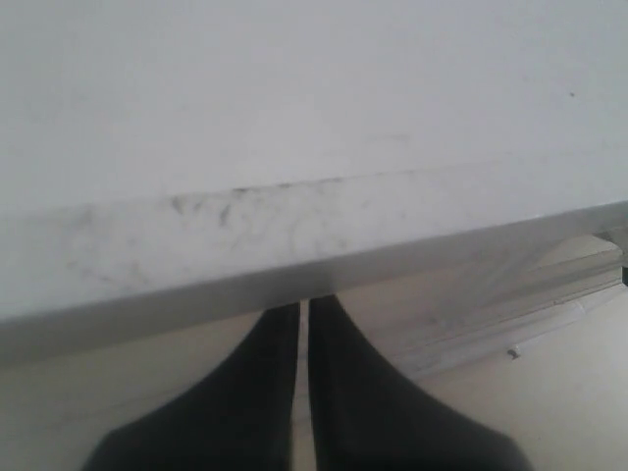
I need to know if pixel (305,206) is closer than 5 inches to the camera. yes
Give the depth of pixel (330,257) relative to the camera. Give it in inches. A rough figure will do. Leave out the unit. 3
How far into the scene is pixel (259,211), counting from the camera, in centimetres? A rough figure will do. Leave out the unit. 7
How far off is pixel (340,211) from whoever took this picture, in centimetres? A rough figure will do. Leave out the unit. 7
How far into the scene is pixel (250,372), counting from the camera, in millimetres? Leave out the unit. 78
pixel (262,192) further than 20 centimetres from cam no
